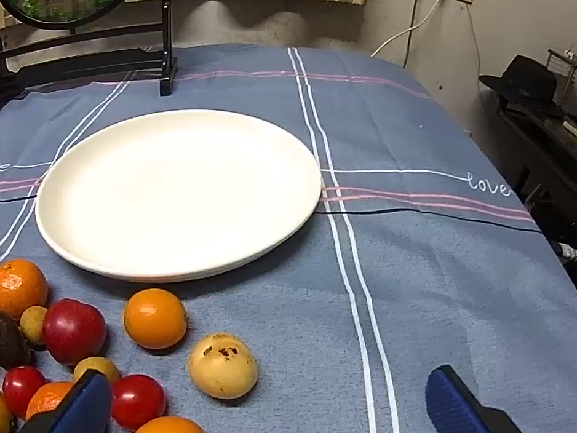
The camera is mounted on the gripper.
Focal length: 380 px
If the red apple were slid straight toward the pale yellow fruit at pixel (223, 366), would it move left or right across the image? Right.
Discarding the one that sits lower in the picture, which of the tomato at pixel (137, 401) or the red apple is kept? The red apple.
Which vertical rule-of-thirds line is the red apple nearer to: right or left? Left.
